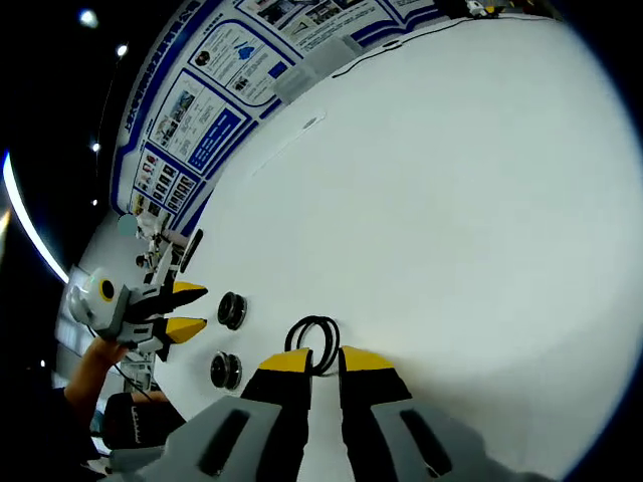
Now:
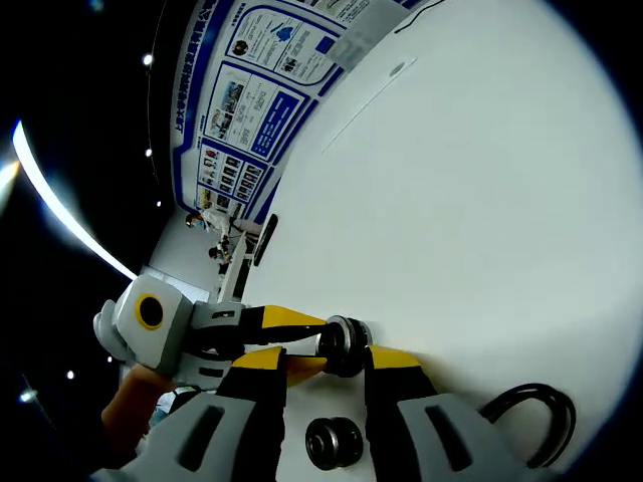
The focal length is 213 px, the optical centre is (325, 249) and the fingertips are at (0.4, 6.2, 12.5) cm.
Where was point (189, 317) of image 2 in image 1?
[127, 298]
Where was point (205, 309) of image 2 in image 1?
[137, 292]
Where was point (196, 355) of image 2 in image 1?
[133, 323]
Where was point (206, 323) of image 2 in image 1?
[139, 299]
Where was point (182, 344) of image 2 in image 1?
[124, 315]
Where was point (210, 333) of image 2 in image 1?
[142, 306]
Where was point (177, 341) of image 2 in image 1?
[121, 312]
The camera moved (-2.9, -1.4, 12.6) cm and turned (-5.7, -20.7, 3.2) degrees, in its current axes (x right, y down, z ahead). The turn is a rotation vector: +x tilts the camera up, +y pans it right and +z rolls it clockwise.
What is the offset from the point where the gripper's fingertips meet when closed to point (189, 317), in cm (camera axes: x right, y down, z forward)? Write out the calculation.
Match in image 1: (127, 298)
Lens distortion: too large to triangulate
Depth by eye: about 15.8 cm
Right of the camera: about -12.4 cm
Down from the camera: about 6.2 cm
Offset = (right, down, depth) - fingertips = (-12.4, 6.2, 15.8) - (0.4, 6.2, 12.5) = (-12.8, 0.0, 3.3) cm
Between the fingers? no
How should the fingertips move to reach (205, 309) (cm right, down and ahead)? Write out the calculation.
Match in image 1: (137, 292)
Lens distortion: too large to triangulate
Depth by eye: about 16.7 cm
Right of the camera: about -11.0 cm
Down from the camera: about 5.5 cm
Offset = (right, down, depth) - fingertips = (-11.0, 5.5, 16.7) - (0.4, 6.2, 12.5) = (-11.4, -0.7, 4.2) cm
Between the fingers? no
